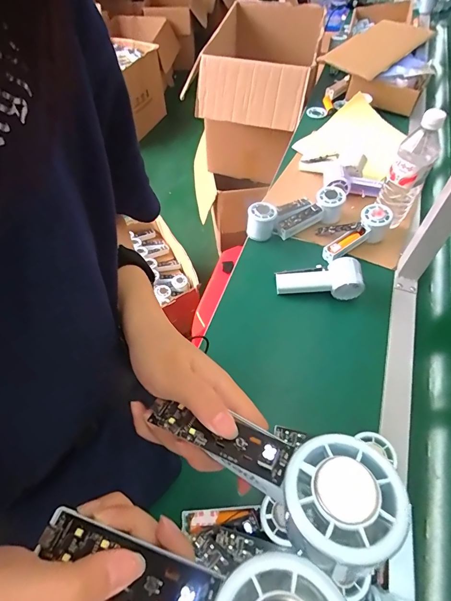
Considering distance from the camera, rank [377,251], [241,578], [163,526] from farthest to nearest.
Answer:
[377,251]
[163,526]
[241,578]

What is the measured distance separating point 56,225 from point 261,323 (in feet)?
1.731

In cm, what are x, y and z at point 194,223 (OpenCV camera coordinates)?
(-15.4, -38.5, 170.3)

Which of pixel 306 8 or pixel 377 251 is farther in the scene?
pixel 306 8

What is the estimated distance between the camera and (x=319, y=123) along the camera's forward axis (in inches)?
37.99

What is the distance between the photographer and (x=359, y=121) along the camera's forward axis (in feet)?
2.914

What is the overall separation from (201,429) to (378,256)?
647 millimetres

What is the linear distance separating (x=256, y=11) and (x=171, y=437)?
155.2 cm

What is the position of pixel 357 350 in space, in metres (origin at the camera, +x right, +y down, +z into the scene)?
(0.234, 0.088, 0.609)

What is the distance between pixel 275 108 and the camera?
3.339 ft

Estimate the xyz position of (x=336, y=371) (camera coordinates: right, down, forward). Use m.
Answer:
(0.203, 0.130, 0.628)

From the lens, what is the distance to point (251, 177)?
4.071ft

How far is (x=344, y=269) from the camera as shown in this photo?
0.604 meters

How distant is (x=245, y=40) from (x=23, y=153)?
57.16 inches

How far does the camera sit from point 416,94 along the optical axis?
2.872 ft

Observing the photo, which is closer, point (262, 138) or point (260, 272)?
point (260, 272)

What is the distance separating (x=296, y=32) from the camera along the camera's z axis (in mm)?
1198

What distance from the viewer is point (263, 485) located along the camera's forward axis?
197 mm

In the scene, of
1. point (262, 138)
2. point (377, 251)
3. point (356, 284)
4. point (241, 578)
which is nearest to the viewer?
point (241, 578)

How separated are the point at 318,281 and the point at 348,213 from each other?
24.3 cm

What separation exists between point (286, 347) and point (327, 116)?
69.8 cm

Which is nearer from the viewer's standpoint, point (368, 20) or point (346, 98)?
point (346, 98)

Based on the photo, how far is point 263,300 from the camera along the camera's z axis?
69.5 centimetres
